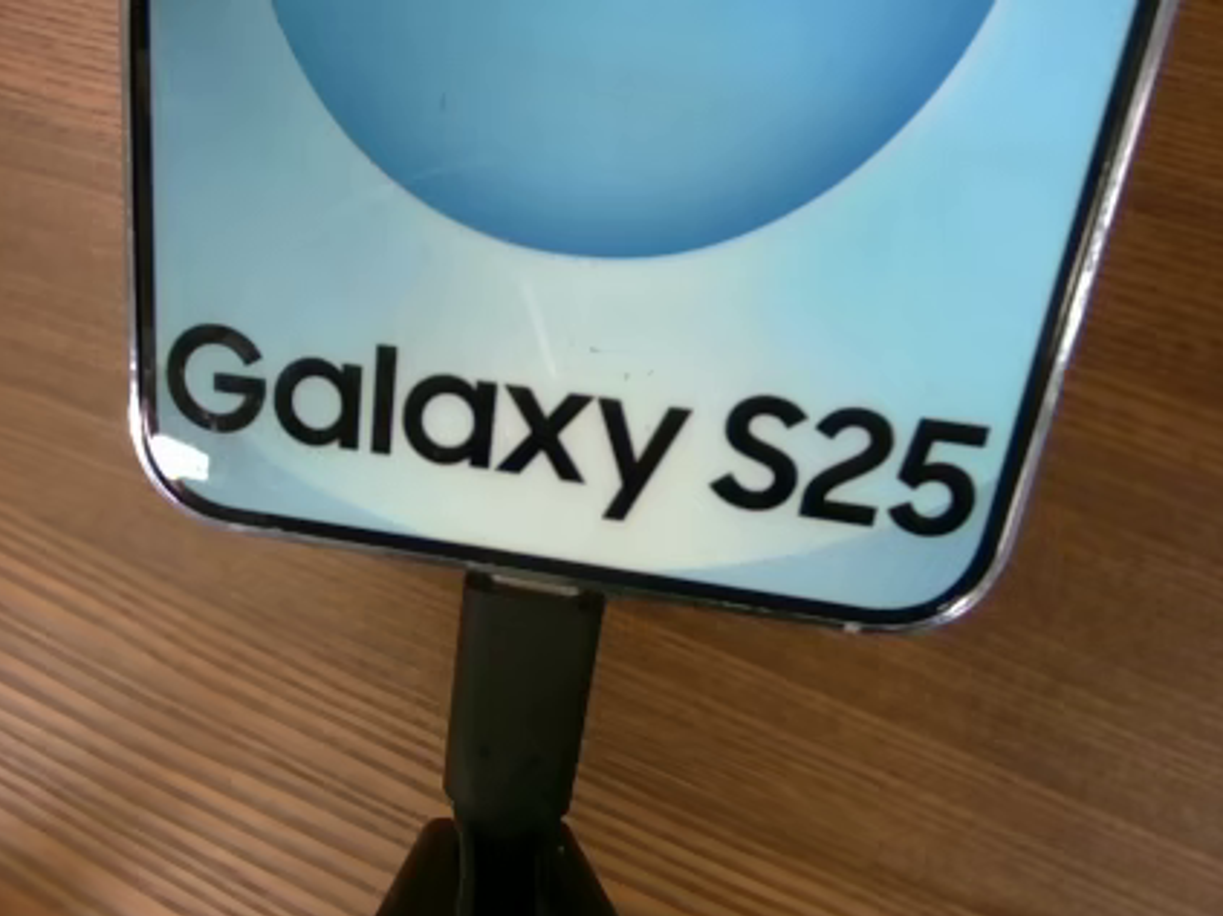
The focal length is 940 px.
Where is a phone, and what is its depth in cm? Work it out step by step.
Pixel: (614, 270)
Edge pixels: (134, 314), (1079, 314)
Apparent size = 1079 - 134 = 945 px
True size ≈ 7.0 cm
Distance from the camera = focal length × true size / apparent size = 940 × 7.0 / 945 = 7.0 cm
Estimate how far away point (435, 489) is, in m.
0.08
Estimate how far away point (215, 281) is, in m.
0.07
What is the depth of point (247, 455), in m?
0.08
